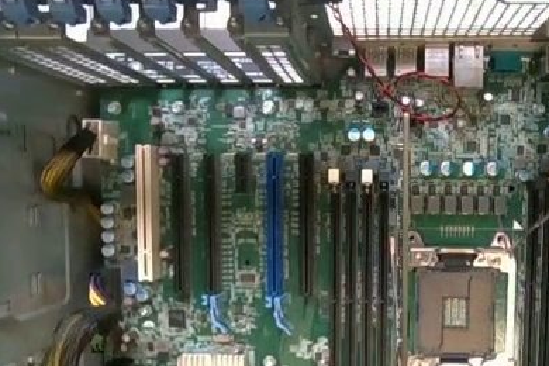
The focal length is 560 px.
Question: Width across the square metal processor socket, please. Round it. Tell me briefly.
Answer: About 0.05 m across.

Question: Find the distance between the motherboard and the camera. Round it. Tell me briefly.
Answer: Depth: 0.36 m.

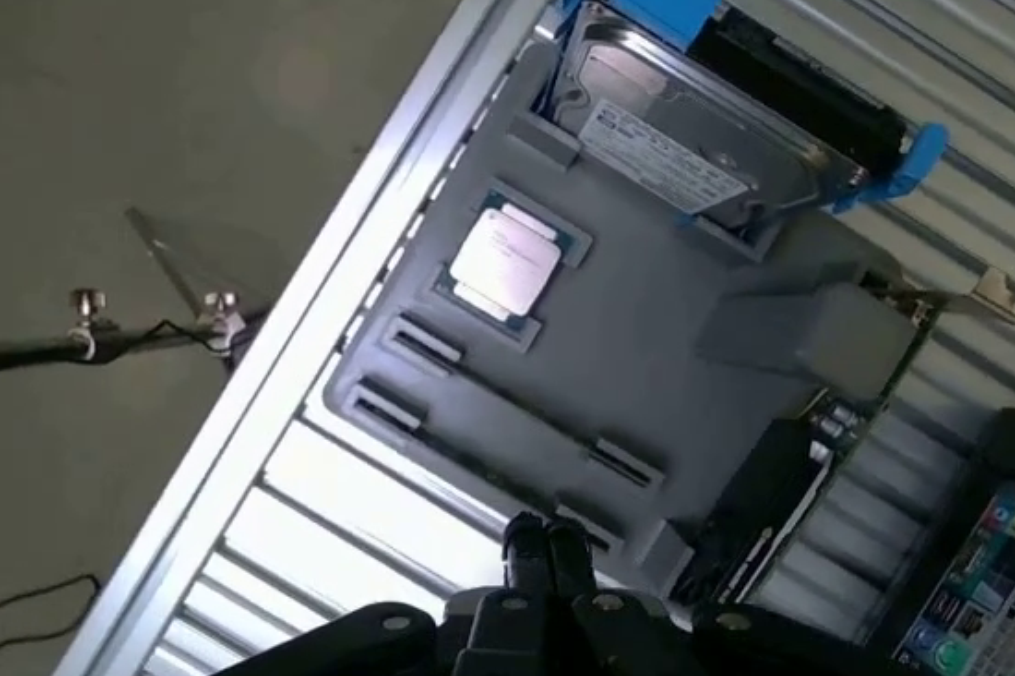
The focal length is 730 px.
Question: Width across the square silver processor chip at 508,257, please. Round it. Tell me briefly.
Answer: About 0.04 m across.

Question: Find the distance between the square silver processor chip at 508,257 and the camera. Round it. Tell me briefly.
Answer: Depth: 0.34 m.

